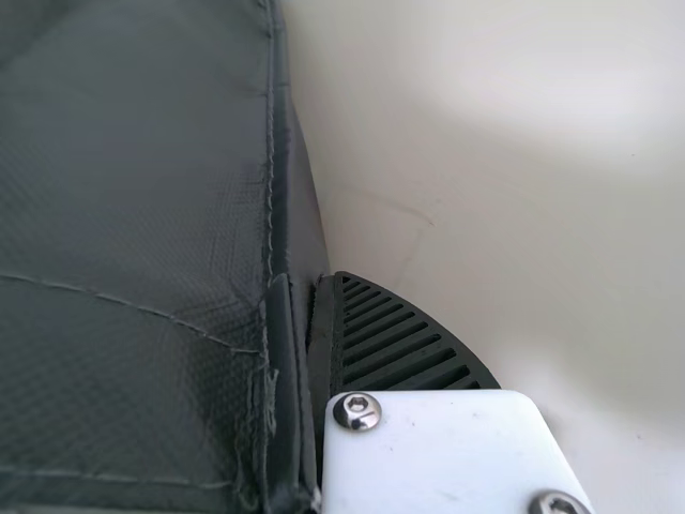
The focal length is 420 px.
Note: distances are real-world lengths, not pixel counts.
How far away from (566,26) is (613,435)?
151mm

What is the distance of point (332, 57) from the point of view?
251 mm

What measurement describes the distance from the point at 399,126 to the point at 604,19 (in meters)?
0.089

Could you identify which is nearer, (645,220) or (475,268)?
(645,220)

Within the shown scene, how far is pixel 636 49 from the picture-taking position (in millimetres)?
147

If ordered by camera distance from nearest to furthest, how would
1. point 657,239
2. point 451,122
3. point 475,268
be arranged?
1. point 657,239
2. point 475,268
3. point 451,122

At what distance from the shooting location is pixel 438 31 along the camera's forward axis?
205 mm

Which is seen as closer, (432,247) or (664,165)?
(664,165)

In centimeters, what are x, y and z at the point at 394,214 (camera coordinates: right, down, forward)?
(2.3, -1.9, 19.3)

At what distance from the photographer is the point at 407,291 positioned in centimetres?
17.9

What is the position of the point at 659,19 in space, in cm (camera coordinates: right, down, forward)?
(11.0, -8.2, 14.5)

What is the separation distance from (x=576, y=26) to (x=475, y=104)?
0.046 meters

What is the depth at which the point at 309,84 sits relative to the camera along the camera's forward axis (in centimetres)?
25.7

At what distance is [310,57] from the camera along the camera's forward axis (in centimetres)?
26.4

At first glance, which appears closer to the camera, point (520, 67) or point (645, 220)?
point (645, 220)

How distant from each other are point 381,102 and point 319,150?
1.71 inches

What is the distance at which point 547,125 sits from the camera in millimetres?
160

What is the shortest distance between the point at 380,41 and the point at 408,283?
13.8 cm

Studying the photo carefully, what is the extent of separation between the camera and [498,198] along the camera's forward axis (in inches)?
6.48

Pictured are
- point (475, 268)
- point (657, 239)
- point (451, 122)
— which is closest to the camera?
point (657, 239)

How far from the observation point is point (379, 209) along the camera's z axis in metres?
0.199

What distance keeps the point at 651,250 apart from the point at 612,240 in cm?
1.1

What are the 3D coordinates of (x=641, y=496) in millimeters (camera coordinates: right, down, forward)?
(83, 67, 116)
